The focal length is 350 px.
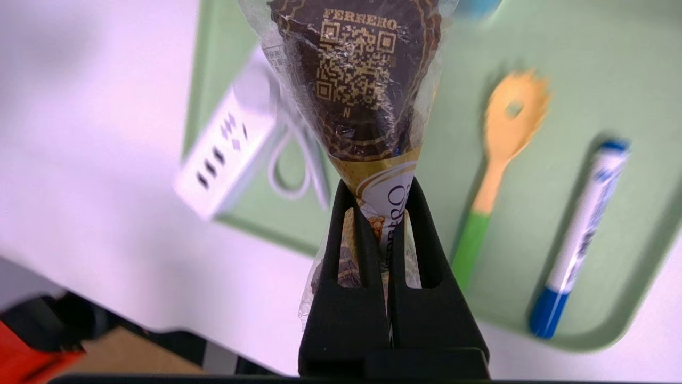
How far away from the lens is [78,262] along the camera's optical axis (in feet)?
1.34

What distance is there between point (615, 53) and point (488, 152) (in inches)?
3.85

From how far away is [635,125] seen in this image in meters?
0.22

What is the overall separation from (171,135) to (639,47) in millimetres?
374

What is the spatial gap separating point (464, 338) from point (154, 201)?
36.2 centimetres

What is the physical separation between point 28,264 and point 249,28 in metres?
0.42

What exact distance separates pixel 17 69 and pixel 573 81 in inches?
21.13

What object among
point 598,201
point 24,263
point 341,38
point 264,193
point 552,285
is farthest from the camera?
point 24,263

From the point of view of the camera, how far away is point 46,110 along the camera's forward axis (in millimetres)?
376

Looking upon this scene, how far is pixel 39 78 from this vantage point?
1.214ft

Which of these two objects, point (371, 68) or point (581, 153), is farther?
point (581, 153)

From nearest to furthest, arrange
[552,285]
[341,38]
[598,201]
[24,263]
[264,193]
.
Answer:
[341,38] < [598,201] < [552,285] < [264,193] < [24,263]

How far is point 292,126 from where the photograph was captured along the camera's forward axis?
25.2cm

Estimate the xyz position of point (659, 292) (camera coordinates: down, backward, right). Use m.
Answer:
(0.068, -0.238, 0.220)

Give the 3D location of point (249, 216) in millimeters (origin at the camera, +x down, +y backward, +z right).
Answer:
(21, -323, -88)

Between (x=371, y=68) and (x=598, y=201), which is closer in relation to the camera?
(x=371, y=68)

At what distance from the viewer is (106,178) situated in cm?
36.9

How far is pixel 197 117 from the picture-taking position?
319 mm

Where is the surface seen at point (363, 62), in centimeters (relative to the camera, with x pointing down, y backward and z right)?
(-2.7, -7.1, 0.4)

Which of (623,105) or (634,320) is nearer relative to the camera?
(623,105)

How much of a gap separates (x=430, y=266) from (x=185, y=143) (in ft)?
1.00

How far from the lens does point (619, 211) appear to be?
0.23 metres

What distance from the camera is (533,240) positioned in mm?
254
